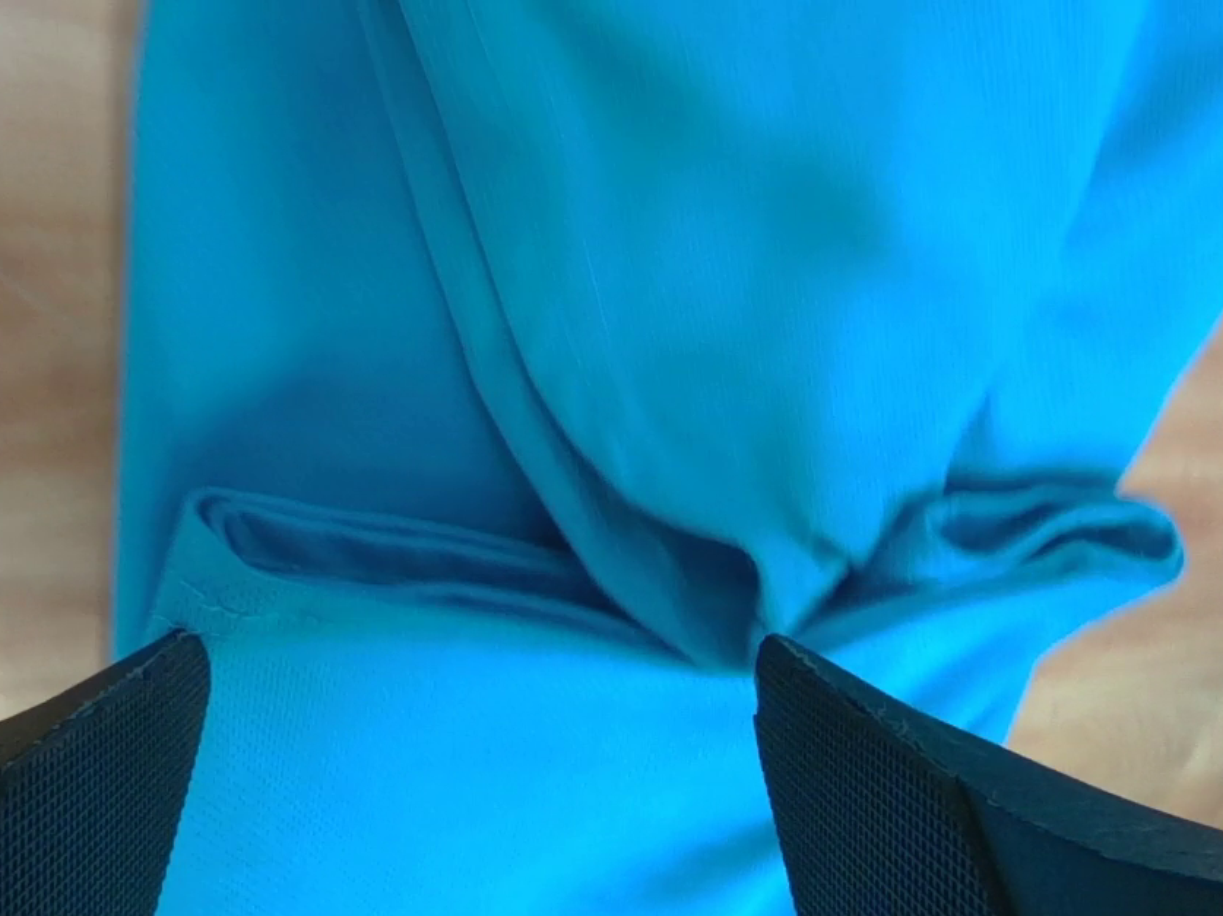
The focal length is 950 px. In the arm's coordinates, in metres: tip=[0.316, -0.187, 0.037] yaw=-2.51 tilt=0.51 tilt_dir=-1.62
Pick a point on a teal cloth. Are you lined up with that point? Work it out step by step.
Teal cloth: pixel (675, 308)
Spot straight below the gripper: (440, 590)
Gap right in the picture ≈ 0.041 m
Gap up in the picture ≈ 0.046 m
Picture right, in the arm's axes = (cos(yaw), sin(yaw)) = (cos(-2.51), sin(-2.51)) = (-0.807, -0.590)
Picture up, in the arm's axes = (-sin(yaw), cos(yaw)) = (0.590, -0.807)
Move = gap right × picture right + gap up × picture up = 0.041 × (-0.807, -0.590) + 0.046 × (0.590, -0.807) = (-0.006, -0.061) m
New position = tip + move = (0.316, -0.187) + (-0.006, -0.061) = (0.310, -0.248) m
Length of the move = √((-0.006)² + (-0.061)²) = 0.061 m
Lined up (within 0.02 m)? 0.061 ≥ 0.02, so no
